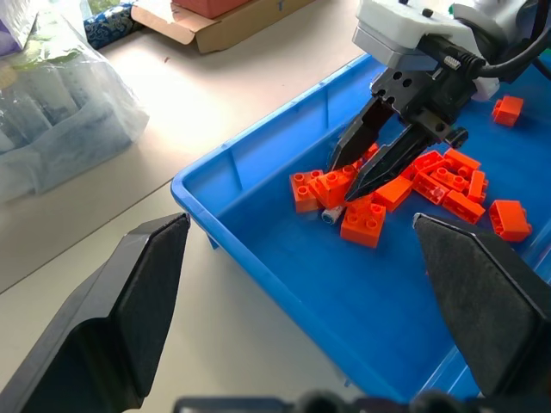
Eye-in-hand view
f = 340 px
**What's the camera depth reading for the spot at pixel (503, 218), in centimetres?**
24.9

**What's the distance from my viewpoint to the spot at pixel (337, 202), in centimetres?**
26.9

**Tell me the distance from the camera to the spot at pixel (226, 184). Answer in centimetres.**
28.2

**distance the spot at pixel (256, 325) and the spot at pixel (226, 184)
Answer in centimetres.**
11.4

